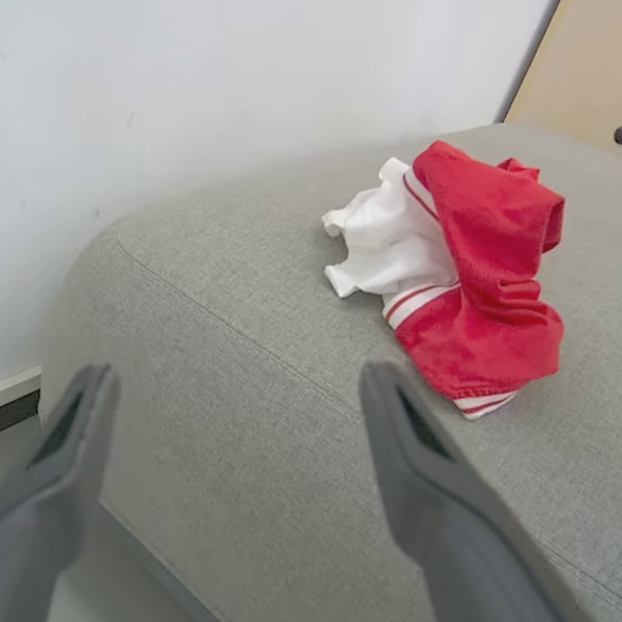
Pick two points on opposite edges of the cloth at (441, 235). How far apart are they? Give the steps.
Physical span ~ 17.1 cm
Opposite edges: (378, 174), (558, 349)
Apparent span = sqrt((558 - 378)**2 + (349 - 174)**2) = 251 px
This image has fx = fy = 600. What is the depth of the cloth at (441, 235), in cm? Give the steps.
Distance = focal length * physical span / apparent span = 600 * 17.1 / 251 = 40.9 cm
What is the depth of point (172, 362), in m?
0.43
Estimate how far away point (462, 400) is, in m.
0.36
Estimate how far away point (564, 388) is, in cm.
38.3
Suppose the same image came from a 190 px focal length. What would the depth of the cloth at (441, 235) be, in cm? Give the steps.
Distance = focal length * physical span / apparent span = 190 * 17.1 / 251 = 12.9 cm
